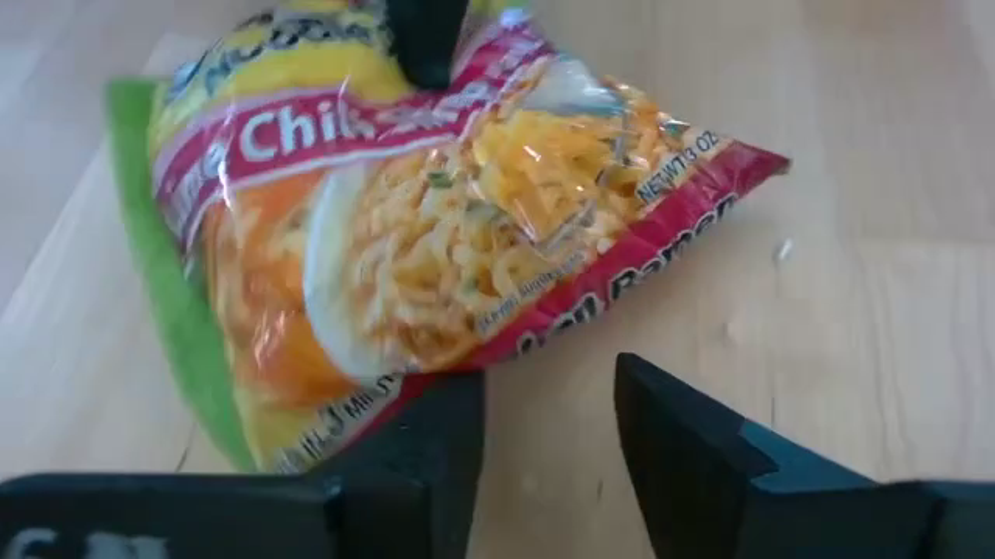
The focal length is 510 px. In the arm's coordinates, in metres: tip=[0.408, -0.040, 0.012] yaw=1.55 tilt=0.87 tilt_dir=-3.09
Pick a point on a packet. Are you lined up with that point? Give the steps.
Packet: pixel (412, 225)
Going straight down, the gripper lands at: (549, 398)
Offset right in the image ≈ -0.026 m
Offset up in the image ≈ 0.022 m
Image right, in the arm's axes = (cos(yaw), sin(yaw)) = (cos(1.55), sin(1.55)) = (0.021, 1.000)
Image up, in the arm's axes = (-sin(yaw), cos(yaw)) = (-1.000, 0.021)
Move = offset right × image right + offset up × image up = -0.026 × (0.021, 1.000) + 0.022 × (-1.000, 0.021) = (-0.023, -0.026) m
Goal = tip + move = (0.408, -0.040) + (-0.023, -0.026) = (0.385, -0.066) m
Length of the move = √((-0.023)² + (-0.026)²) = 0.035 m
Lined up (within 0.02 m)? 0.035 ≥ 0.02, so no
